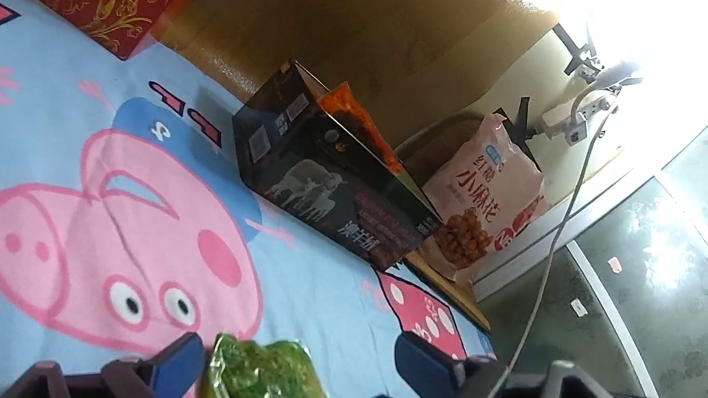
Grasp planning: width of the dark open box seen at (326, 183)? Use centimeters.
Something like 8.5 centimeters.
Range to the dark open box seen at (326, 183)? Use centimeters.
About 31.3 centimeters.
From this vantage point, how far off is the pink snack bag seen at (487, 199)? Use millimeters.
It's roughly 535 millimeters from the lens.
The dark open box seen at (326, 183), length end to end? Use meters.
Best guess, 0.224 meters.
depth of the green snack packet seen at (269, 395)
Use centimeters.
The depth is 15.2 centimeters.
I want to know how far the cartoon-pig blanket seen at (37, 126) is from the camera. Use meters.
Depth: 0.159 meters.
